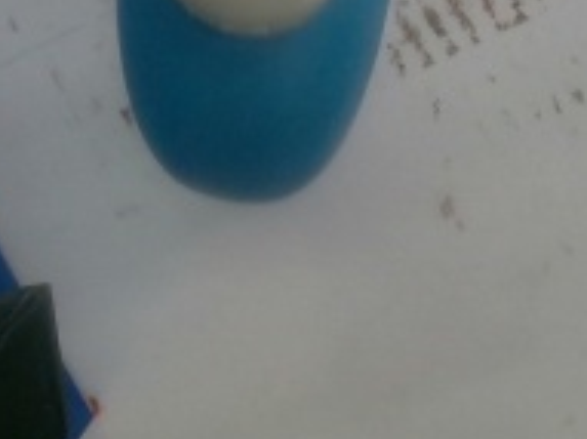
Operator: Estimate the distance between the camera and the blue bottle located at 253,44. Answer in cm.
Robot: Roughly 11.4cm
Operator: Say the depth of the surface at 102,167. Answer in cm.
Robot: Roughly 29.4cm
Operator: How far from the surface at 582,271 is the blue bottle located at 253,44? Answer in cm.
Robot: Roughly 24.2cm
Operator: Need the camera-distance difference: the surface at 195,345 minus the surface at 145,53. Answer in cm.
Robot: Roughly 18.3cm
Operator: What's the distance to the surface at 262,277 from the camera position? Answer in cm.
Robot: Roughly 30.2cm
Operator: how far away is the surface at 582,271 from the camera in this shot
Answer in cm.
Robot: Roughly 30.3cm
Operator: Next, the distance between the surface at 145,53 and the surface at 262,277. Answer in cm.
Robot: Roughly 18.8cm
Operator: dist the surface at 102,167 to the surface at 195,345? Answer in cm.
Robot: Roughly 8.9cm
